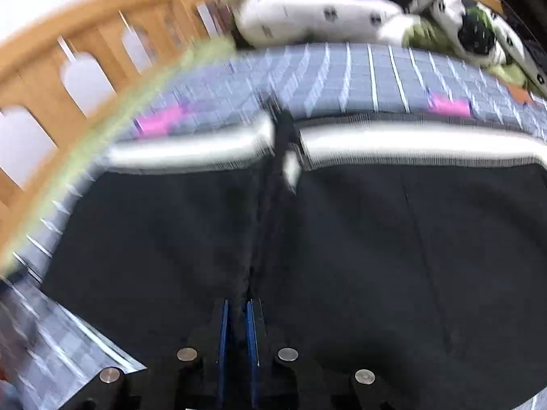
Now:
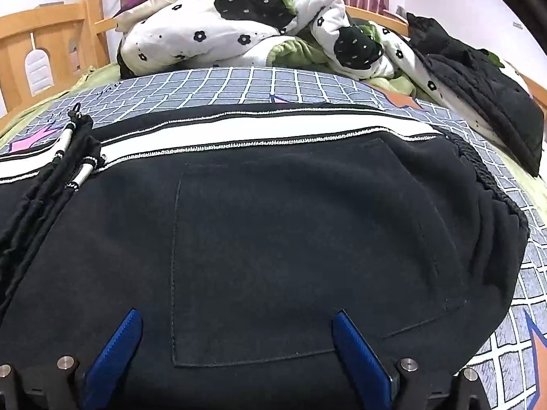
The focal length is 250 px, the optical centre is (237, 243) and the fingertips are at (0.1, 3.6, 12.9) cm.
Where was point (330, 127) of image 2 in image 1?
[502, 150]
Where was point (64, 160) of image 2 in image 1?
[277, 158]
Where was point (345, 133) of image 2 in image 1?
[513, 159]
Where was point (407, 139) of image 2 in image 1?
out of view
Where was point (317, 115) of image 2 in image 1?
[491, 136]
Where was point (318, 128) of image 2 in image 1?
[494, 151]
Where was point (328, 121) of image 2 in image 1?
[500, 143]
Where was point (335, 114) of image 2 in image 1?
[503, 136]
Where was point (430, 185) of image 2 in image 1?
out of view
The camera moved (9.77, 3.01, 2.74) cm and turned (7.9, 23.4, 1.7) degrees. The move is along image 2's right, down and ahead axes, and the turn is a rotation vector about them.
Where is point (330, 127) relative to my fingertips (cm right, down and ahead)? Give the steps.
Same point in image 1: (502, 150)
Lens distortion: too large to triangulate
Depth by eye: about 18.7 cm
Right of the camera: about 7.9 cm
Down from the camera: about -9.9 cm
Offset = (right, down, depth) - fingertips = (7.9, -9.9, 18.7) - (0.1, 3.6, 12.9) = (7.8, -13.5, 5.8) cm
Between the fingers? no
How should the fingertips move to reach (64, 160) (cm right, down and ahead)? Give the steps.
Same point in image 1: (277, 158)
Lens distortion: too large to triangulate
Depth by eye: about 16.3 cm
Right of the camera: about -14.4 cm
Down from the camera: about -6.9 cm
Offset = (right, down, depth) - fingertips = (-14.4, -6.9, 16.3) - (0.1, 3.6, 12.9) = (-14.5, -10.5, 3.4) cm
Between the fingers? no
